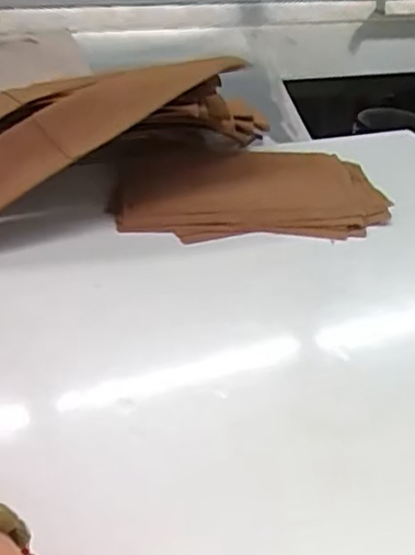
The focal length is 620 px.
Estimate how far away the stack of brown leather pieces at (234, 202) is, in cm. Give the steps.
Opposite edges: (111, 199), (389, 200)
Physical size ~ 25.6 cm
Size in pixels = sqrt((389 - 111)**2 + (200 - 199)**2) = 278 px
Depth = focal length * physical size / size in pixels = 620 * 25.6 / 278 = 57.1 cm
